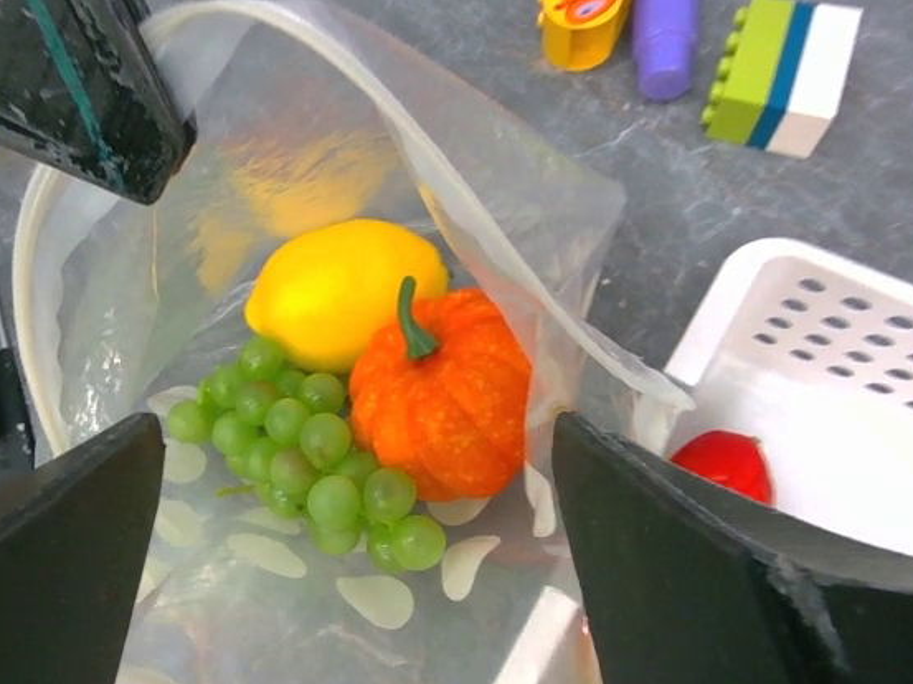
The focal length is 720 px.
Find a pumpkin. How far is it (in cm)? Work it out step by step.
Position in the image: (443, 370)
Endpoints: (430, 500), (446, 294)
Span in pixels = √((446 - 430)² + (500 - 294)²) = 207 px
True span ≈ 7.6 cm
Depth = focal length × true span / span in pixels = 720 × 7.6 / 207 = 26.4 cm
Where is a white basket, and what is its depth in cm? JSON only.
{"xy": [895, 392], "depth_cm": 27.4}
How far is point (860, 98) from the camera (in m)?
0.350
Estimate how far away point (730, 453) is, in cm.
25.7
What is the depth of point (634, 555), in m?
0.105
